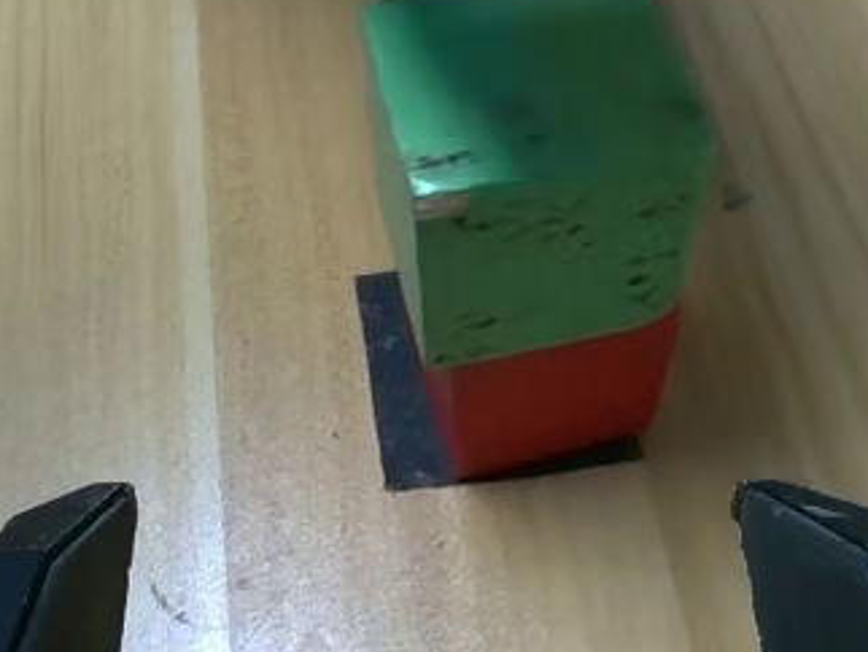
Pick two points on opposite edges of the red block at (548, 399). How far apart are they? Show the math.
Real size ≈ 4.1 cm
Endpoints: (439, 425), (668, 371)
Apparent size = √((668 − 439)² + (425 − 371)²) = 235 px
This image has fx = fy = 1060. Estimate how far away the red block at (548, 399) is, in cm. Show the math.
Distance = focal length × real size / apparent size = 1060 × 4.1 / 235 = 18.5 cm
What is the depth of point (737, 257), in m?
0.22
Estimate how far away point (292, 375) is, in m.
0.22
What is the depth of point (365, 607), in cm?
19.5
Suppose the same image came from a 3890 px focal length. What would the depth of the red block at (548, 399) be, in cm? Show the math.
Distance = focal length × real size / apparent size = 3890 × 4.1 / 235 = 67.9 cm
